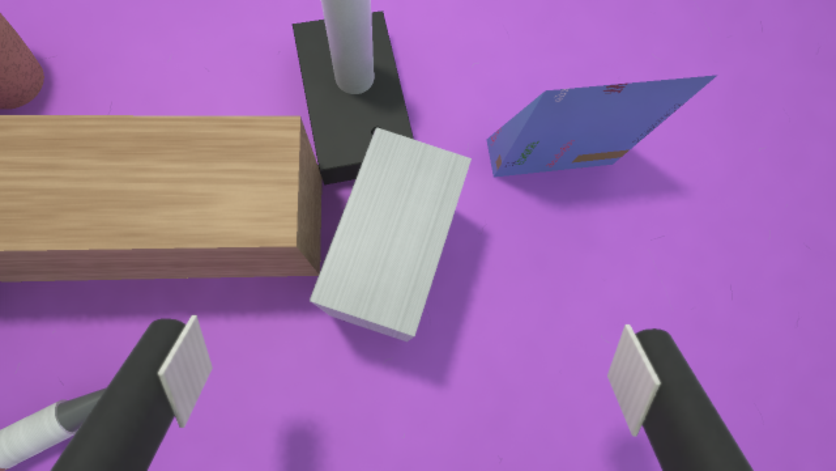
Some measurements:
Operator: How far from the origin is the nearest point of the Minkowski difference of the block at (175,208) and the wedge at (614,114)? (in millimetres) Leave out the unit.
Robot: 84
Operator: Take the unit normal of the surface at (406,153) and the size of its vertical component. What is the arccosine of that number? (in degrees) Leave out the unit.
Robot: 0
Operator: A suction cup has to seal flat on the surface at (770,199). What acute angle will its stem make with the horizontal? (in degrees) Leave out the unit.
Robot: 90
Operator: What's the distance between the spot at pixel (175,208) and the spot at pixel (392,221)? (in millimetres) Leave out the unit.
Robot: 74
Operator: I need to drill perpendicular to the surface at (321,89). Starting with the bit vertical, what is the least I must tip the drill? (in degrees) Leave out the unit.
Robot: 0
